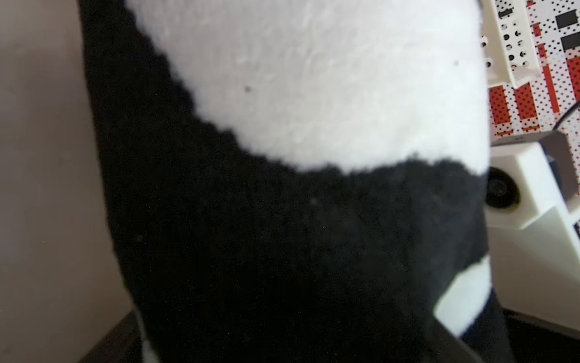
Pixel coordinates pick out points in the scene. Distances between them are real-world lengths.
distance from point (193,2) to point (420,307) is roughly 71 mm
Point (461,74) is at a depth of 65 mm.
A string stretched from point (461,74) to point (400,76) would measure 14 mm.
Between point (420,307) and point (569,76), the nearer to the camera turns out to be point (420,307).
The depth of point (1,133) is 79 mm.
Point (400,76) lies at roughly 61 mm from the camera.
